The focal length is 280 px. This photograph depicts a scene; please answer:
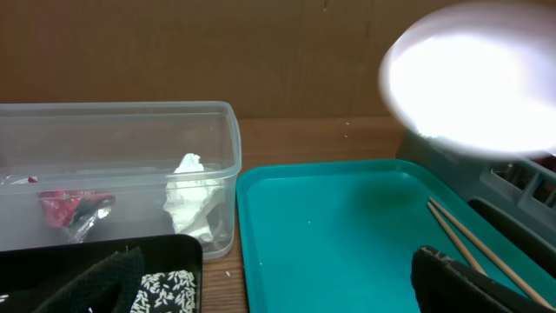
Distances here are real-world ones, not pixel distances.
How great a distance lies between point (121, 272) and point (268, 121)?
54.2 cm

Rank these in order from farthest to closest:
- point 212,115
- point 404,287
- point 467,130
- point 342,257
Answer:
1. point 212,115
2. point 342,257
3. point 404,287
4. point 467,130

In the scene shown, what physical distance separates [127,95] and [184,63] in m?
0.132

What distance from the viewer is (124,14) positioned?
0.485 metres

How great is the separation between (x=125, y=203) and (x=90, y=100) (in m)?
0.414

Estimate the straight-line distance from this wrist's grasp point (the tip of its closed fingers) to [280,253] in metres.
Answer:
0.222

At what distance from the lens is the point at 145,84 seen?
550 mm

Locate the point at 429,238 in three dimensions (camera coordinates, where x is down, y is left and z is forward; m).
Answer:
(0.097, -0.180, 0.335)

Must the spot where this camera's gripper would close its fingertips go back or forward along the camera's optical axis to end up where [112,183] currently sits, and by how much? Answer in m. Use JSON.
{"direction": "forward", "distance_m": 0.133}

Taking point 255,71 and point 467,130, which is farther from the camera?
point 255,71

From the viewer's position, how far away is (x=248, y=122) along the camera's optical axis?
60.1 centimetres

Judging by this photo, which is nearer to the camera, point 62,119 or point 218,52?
point 62,119

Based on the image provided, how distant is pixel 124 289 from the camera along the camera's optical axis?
8.4cm

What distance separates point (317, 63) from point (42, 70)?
519mm

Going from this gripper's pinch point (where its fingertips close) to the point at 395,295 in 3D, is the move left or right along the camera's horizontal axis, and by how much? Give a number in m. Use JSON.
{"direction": "right", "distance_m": 0.113}

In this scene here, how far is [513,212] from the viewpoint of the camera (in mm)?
327

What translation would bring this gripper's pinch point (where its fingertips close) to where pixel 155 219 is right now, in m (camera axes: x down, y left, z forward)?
(0.023, 0.112, 0.161)

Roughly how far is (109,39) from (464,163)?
612 mm

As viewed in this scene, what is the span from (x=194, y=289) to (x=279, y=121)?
41.6cm

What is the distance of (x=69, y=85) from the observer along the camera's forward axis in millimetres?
529

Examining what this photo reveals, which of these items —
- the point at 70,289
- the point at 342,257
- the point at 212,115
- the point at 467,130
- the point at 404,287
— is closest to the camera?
the point at 70,289

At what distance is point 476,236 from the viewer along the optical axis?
342 mm

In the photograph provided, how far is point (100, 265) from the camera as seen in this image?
7.3 centimetres

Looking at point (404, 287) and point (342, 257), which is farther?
point (342, 257)

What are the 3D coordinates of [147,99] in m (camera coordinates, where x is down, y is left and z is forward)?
(-0.116, 0.265, 0.565)

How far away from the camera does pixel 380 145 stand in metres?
0.547

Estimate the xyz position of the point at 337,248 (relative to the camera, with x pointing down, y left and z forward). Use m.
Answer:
(0.102, -0.066, 0.316)
